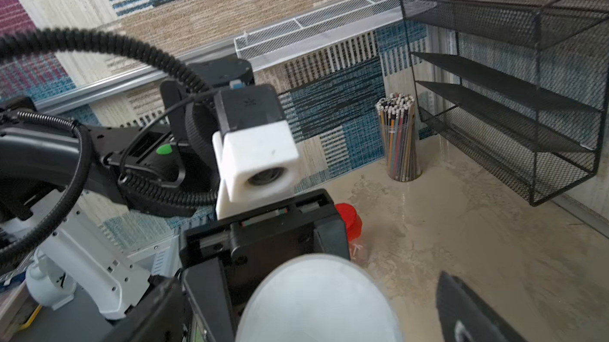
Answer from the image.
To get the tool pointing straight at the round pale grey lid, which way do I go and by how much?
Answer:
0.1 inches right, 0.3 inches down
